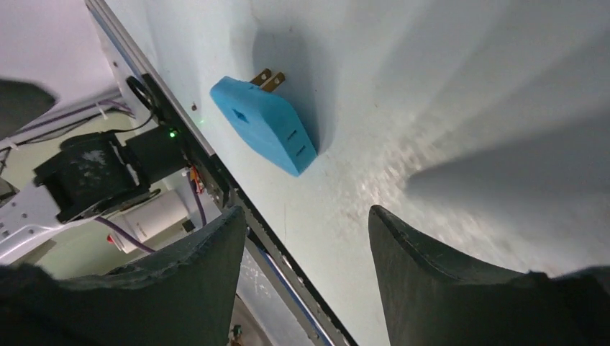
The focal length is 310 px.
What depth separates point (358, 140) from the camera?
152 mm

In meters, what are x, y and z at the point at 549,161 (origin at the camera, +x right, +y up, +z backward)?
(0.071, 0.004, -0.090)

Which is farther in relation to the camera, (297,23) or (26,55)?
(26,55)

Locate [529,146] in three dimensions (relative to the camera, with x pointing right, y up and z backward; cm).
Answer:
(6.7, 0.8, -9.3)

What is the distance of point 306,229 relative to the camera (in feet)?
0.84

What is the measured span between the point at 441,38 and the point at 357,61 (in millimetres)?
38

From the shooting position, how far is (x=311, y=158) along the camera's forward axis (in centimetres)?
17.7

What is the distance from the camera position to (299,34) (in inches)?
5.78

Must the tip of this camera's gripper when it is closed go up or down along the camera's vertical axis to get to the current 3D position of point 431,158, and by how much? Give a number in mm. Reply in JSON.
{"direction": "up", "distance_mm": 24}

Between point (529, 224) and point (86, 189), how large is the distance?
1.244ft

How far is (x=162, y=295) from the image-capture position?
65 millimetres

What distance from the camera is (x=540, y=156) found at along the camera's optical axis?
92mm

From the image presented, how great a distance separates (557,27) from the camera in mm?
74

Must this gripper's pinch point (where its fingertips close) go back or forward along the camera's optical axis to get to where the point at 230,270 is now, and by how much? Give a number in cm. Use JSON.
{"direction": "back", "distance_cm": 3.1}

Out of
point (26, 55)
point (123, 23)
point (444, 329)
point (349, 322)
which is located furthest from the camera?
point (26, 55)

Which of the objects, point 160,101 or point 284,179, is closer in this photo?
point 284,179

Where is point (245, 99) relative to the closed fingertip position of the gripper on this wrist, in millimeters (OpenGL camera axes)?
(-31, 56, -10)

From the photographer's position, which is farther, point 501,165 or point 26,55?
point 26,55

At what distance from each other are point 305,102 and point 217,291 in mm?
108

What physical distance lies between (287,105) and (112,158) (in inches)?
11.07

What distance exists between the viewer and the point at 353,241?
20.5cm

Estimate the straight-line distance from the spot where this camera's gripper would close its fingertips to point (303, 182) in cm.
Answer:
7.1

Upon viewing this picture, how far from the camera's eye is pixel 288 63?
0.539 ft

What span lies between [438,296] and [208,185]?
0.38 meters

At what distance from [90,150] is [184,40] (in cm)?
17.3

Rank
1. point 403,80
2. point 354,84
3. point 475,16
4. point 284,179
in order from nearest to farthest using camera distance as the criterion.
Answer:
point 475,16 → point 403,80 → point 354,84 → point 284,179

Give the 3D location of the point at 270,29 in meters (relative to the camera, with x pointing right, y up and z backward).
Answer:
(-0.020, 0.075, -0.162)
